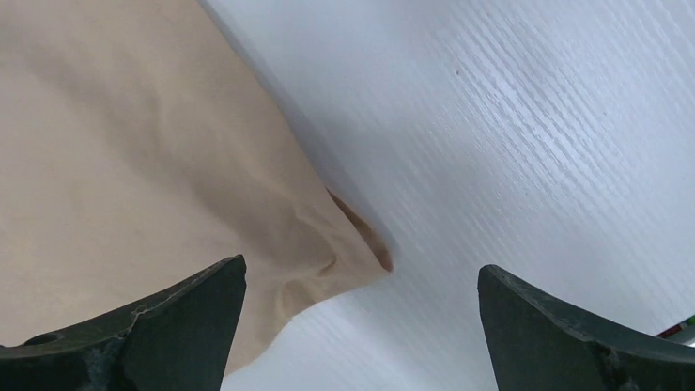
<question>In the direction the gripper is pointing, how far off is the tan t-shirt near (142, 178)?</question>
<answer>6 cm.</answer>
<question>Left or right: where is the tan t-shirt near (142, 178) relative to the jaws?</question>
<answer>Left.</answer>
